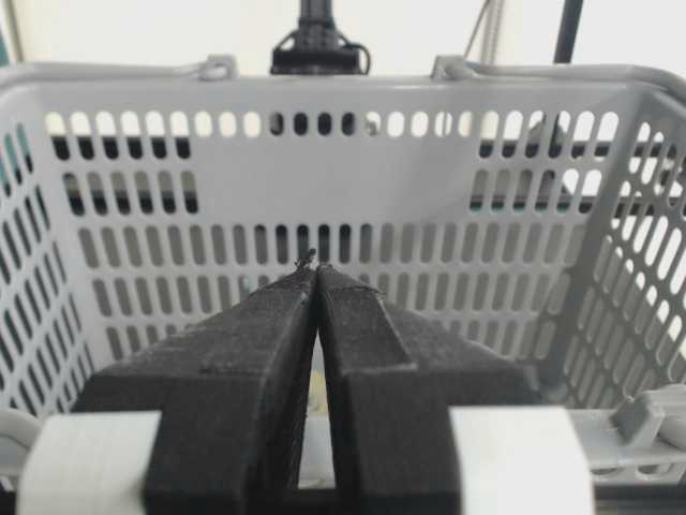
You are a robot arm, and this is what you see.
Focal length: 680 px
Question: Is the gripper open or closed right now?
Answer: Closed, or very nearly so.

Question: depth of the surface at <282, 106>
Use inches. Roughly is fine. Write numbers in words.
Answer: Sixteen inches

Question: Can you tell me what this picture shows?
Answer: A black gripper with white parts points into a grey plastic basket with slotted walls, with some dark equipment and a bright background behind it.

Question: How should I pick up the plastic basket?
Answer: Hold it firmly by its rim or handles and keep it level so nothing inside tips out.

